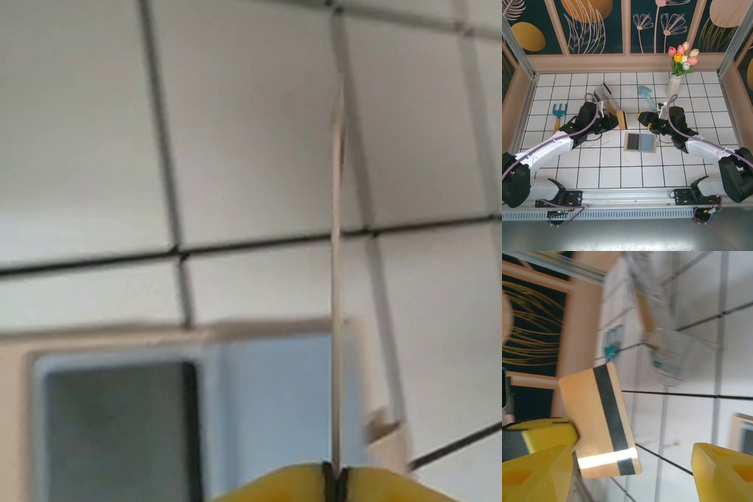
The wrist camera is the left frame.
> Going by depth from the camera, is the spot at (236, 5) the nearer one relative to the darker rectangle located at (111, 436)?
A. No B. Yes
A.
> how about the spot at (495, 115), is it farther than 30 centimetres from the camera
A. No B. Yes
B.
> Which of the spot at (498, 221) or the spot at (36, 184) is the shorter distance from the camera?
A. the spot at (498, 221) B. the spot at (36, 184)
B.
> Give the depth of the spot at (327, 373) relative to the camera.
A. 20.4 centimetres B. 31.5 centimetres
B.
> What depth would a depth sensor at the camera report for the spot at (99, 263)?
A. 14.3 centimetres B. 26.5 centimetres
B.
